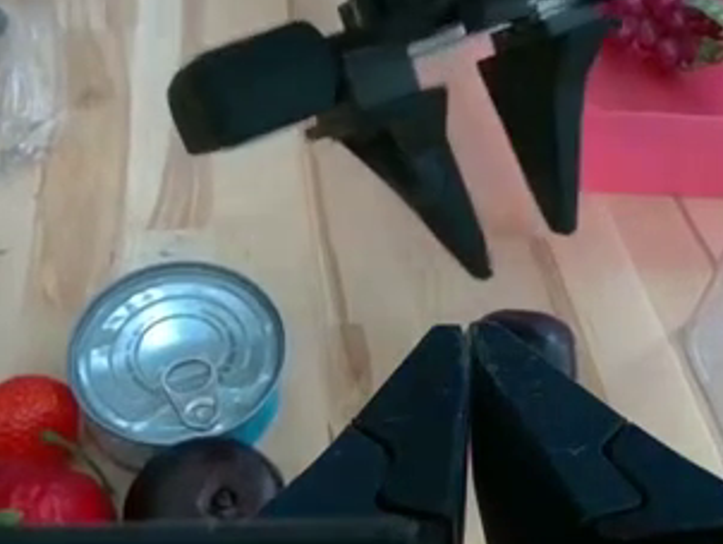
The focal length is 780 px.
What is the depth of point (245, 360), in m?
0.32
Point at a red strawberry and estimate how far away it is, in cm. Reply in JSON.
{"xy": [15, 492], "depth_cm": 23.9}
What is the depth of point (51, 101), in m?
0.41
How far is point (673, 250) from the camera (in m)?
0.43
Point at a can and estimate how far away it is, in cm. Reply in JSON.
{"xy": [175, 358], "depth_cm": 31.4}
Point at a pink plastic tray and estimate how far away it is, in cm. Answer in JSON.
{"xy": [685, 133], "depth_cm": 41.7}
